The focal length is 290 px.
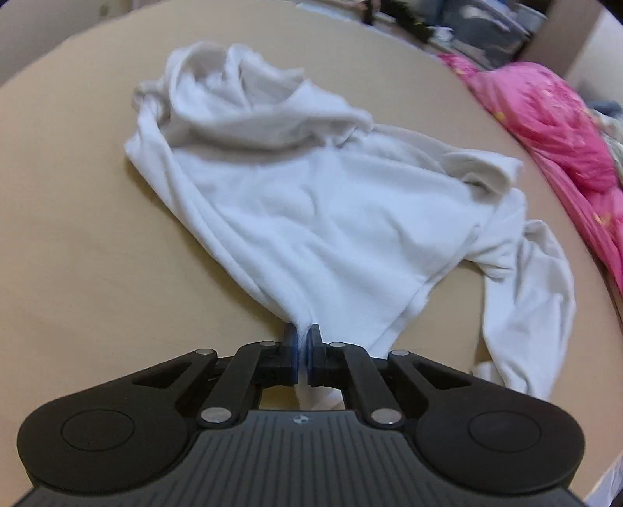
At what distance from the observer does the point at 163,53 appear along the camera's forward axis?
0.343 meters

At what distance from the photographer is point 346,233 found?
0.208 metres

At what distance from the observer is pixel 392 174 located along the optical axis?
0.246 meters

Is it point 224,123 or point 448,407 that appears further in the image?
point 224,123

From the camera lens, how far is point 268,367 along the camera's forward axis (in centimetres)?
9.8

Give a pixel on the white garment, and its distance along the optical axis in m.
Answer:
(331, 202), 0.217 m

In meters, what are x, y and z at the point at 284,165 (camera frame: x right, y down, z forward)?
(-0.018, -0.076, 0.225)

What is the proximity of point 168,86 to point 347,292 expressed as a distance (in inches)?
9.03

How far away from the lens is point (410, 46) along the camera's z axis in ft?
3.051

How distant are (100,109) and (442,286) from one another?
406 millimetres

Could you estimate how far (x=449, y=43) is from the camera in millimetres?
1243

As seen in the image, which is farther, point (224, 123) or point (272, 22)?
point (272, 22)

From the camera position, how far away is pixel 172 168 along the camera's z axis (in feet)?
0.589

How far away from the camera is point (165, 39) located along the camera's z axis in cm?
38.0

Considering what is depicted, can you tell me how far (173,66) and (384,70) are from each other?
0.522m

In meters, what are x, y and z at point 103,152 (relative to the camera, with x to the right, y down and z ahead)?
(-0.189, -0.099, 0.207)

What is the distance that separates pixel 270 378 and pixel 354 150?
219mm

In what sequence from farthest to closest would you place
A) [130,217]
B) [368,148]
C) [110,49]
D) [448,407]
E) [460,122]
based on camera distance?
1. [460,122]
2. [110,49]
3. [368,148]
4. [130,217]
5. [448,407]
